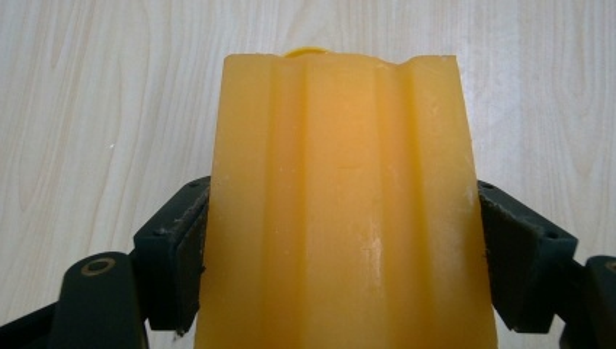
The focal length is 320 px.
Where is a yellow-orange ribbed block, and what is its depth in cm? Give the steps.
Pixel: (342, 181)
Endpoints: (209, 199), (478, 199)
Size in pixels = 478 - 209 = 269 px
Actual size: about 6.6 cm
Depth = focal length * actual size / size in pixels = 320 * 6.6 / 269 = 7.9 cm
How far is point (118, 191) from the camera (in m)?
0.20
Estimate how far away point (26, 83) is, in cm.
22.2
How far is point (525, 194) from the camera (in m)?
0.19
